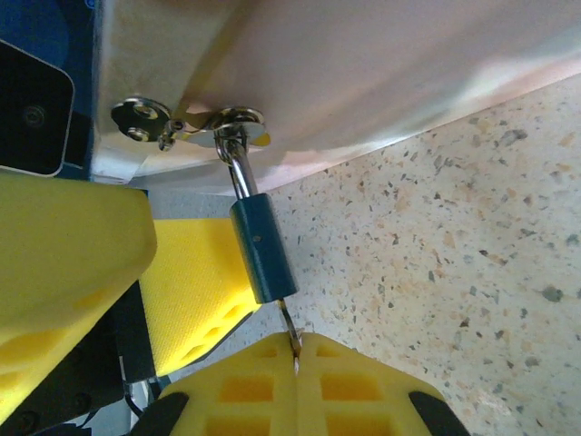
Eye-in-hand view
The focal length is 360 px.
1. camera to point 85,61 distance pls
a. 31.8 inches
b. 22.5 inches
b. 22.5 inches
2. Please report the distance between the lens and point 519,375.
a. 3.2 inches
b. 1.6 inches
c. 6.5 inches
a. 3.2 inches
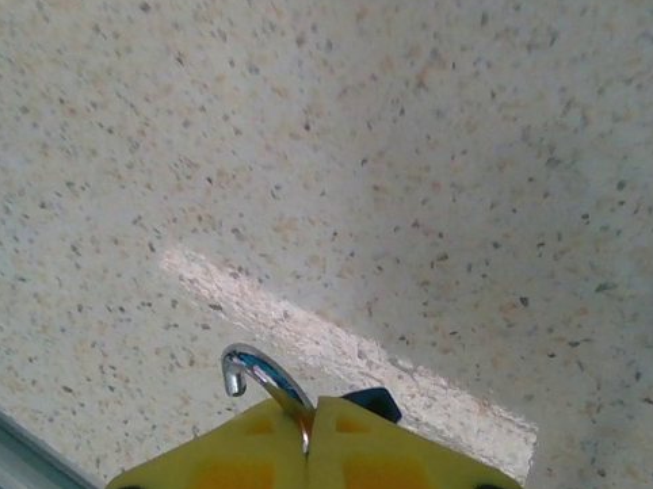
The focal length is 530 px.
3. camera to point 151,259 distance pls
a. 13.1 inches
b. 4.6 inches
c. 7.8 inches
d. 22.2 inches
c. 7.8 inches
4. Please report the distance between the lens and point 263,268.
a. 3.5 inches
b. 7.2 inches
b. 7.2 inches
